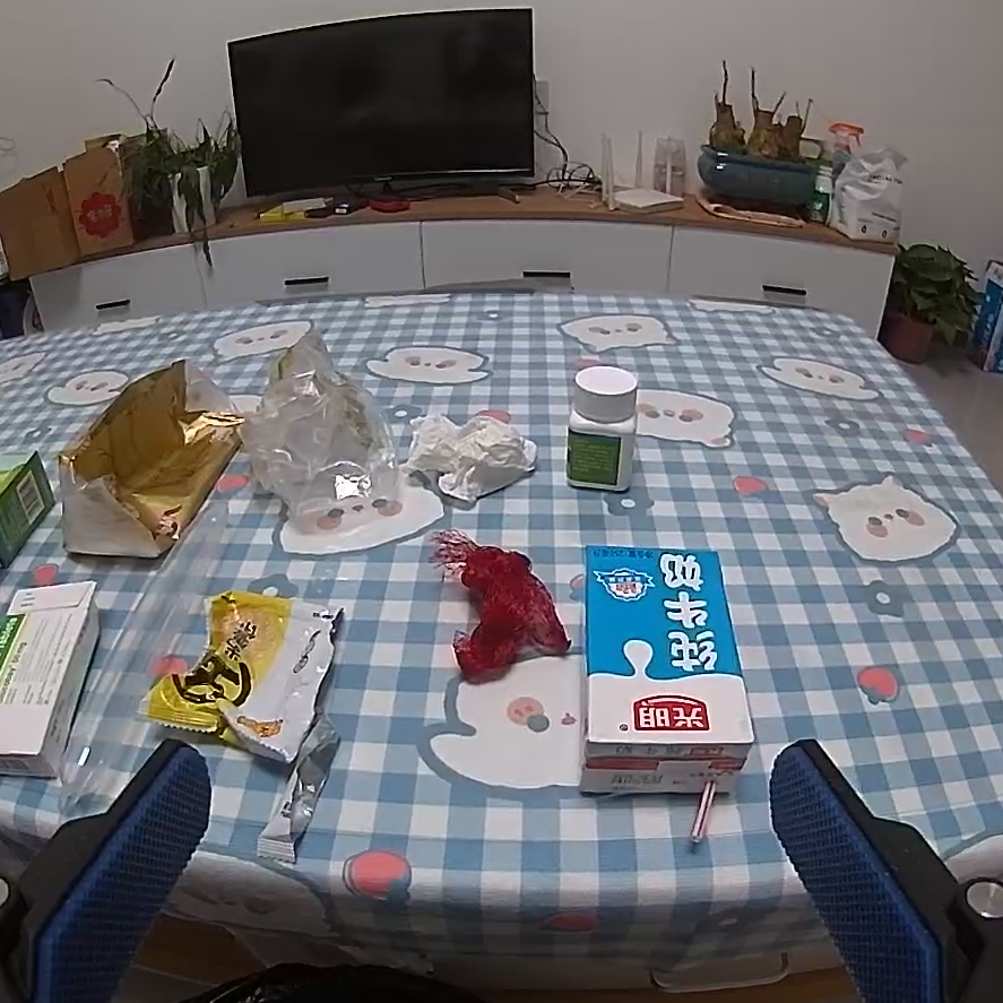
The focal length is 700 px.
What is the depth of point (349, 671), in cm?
32.8
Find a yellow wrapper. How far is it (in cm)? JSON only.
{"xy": [149, 460], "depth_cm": 43.5}
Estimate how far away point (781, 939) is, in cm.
26.7
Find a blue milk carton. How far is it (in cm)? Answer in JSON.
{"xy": [664, 680], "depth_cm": 26.9}
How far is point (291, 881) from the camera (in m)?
0.249
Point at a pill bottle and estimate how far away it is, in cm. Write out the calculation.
Position in the image: (602, 424)
Edge pixels: (597, 488), (607, 365)
Apparent size = √((607 - 597)² + (488 - 365)²) = 123 px
Physical size ≈ 7.5 cm
Depth = focal length · physical size / apparent size = 700 · 7.5 / 123 = 42.7 cm
